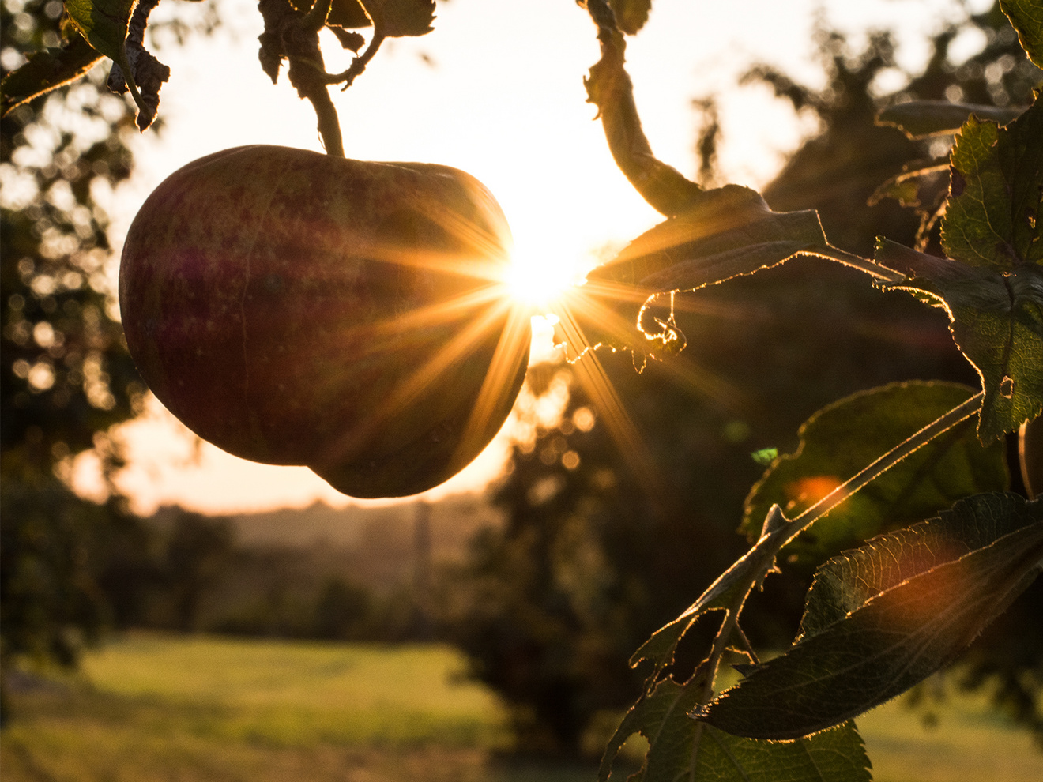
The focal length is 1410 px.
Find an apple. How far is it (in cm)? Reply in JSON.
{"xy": [328, 314], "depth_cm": 27.7}
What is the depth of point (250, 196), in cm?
27.9
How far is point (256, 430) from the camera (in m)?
0.289
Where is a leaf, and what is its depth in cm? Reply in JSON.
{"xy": [886, 641], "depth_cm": 21.8}
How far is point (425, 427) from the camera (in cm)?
29.7
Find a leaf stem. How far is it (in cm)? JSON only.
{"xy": [881, 465], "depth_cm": 25.6}
